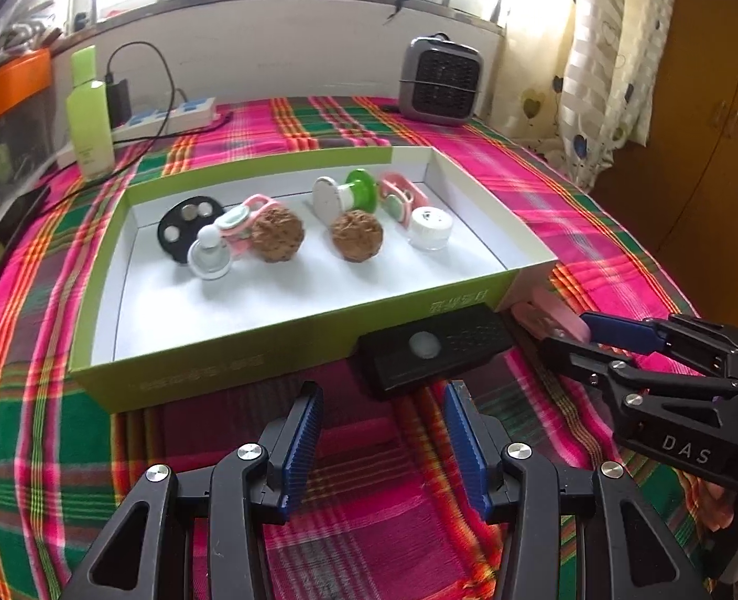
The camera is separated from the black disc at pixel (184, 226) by 6 inches.
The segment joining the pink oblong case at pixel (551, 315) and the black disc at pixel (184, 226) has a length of 8 inches.
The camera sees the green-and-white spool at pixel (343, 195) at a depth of 7 inches.
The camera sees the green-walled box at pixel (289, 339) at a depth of 5 inches.
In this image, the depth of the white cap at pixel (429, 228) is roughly 7 inches.
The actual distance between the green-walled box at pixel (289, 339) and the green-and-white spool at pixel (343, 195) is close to 4 inches.
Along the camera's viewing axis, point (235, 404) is 5 inches out.
